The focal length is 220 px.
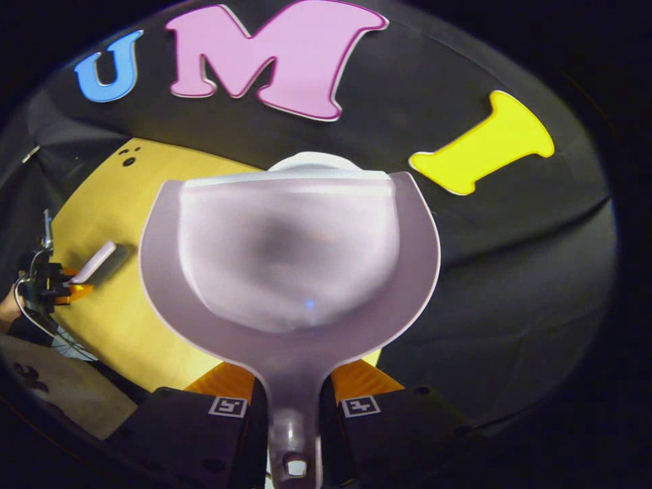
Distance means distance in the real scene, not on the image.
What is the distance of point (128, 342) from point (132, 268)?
199 millimetres

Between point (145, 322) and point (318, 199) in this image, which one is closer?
point (318, 199)

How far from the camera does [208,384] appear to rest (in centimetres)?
7.3

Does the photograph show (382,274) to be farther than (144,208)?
No

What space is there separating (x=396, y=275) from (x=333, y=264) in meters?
0.050

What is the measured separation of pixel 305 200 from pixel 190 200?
0.095 metres

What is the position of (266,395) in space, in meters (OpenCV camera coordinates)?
(-0.025, 0.081, 0.076)

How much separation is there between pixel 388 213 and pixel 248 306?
5.43 inches

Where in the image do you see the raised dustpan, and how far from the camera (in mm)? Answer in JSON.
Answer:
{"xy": [290, 272], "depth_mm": 158}

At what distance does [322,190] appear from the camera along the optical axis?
166 mm

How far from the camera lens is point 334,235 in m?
0.168

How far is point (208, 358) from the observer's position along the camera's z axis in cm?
33.2

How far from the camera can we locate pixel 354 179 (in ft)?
0.555

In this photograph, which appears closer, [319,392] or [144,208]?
[319,392]

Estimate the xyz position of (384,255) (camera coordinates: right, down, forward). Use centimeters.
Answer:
(4.7, 0.9, 16.8)

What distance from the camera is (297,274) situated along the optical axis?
15.8 centimetres

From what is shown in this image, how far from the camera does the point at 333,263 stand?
16.4 cm

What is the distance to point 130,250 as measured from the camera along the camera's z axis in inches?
13.86
